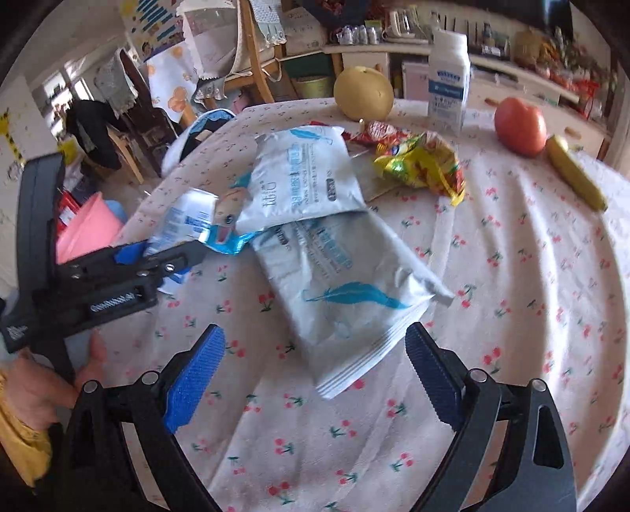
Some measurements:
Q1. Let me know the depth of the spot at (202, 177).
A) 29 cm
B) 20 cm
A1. A

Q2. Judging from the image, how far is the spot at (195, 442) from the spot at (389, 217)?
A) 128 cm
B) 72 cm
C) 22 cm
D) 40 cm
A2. C

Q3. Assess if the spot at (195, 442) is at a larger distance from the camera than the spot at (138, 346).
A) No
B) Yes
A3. A

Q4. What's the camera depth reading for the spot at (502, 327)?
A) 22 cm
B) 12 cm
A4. B

